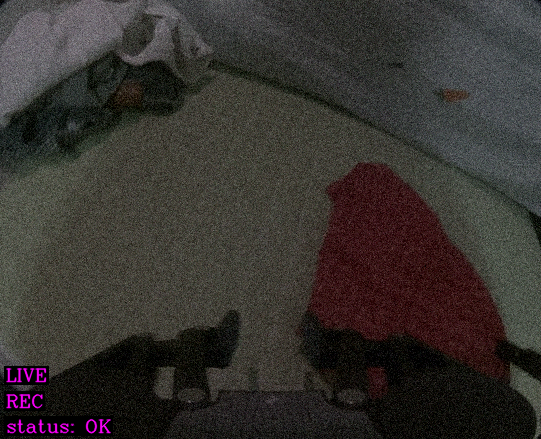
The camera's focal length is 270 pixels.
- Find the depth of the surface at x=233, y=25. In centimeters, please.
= 42.8
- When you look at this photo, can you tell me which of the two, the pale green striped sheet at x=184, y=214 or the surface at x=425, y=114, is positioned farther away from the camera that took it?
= surface at x=425, y=114
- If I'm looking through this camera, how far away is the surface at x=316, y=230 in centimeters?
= 32.2
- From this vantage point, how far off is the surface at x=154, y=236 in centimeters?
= 27.3
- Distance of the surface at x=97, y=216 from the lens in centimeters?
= 27.1
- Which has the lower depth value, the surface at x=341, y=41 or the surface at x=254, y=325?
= surface at x=254, y=325
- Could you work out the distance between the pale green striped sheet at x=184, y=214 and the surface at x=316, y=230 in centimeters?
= 15.4
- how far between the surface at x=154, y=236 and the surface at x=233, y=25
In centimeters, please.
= 42.8
